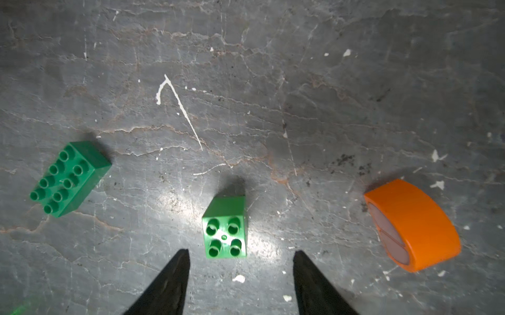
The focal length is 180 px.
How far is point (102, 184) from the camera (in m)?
0.176
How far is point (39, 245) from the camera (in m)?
0.191
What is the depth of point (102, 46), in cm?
15.7
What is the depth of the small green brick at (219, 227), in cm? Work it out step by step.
Physical span: about 3.3 cm
Edge pixels: (202, 228), (245, 226)
Apparent span = sqrt((245 - 202)^2 + (228 - 226)^2) = 43 px
Distance = focal length * physical span / apparent span = 180 * 3.3 / 43 = 13.8 cm
